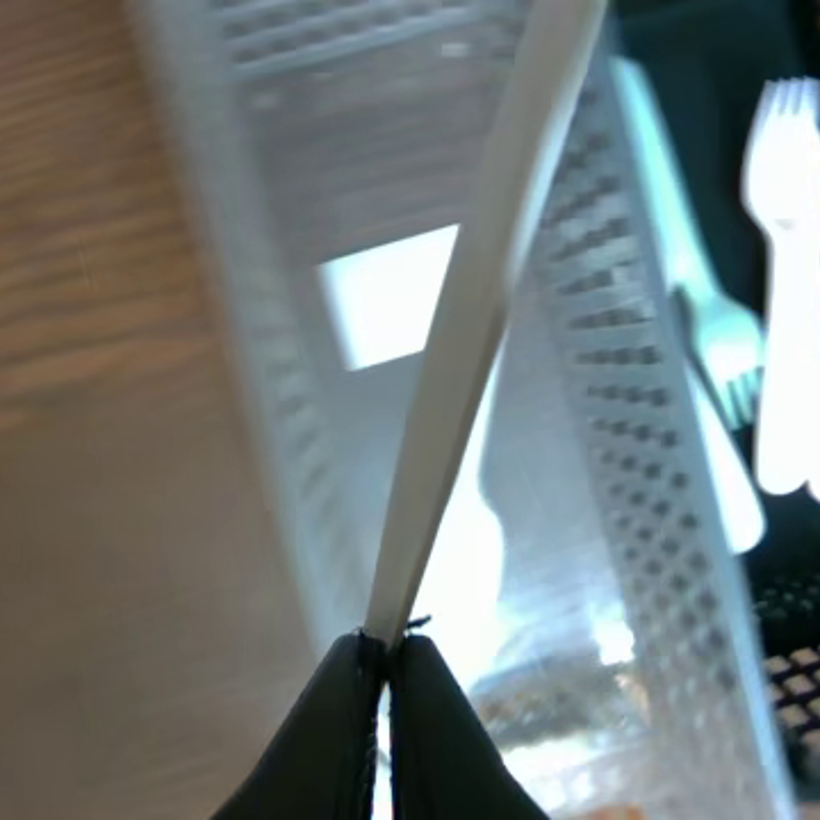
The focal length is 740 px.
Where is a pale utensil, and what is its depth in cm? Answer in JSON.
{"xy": [796, 185], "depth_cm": 28.8}
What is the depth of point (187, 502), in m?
0.308
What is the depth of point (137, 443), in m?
0.305
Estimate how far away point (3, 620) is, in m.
0.309
